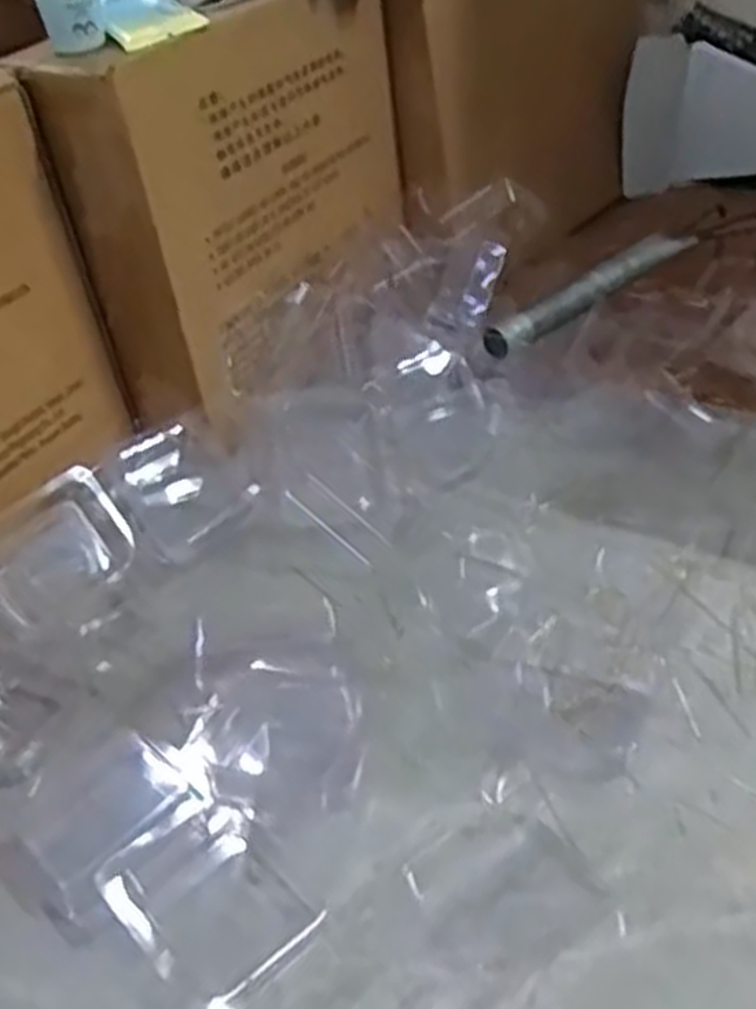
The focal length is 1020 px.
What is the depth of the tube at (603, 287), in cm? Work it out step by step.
Endpoints: (488, 355), (695, 235)
Real size ≈ 16.6 cm
Size in pixels = √((695 − 488)² + (355 − 235)²) = 239 px
Distance from the camera = focal length × real size / size in pixels = 1020 × 16.6 / 239 = 70.8 cm
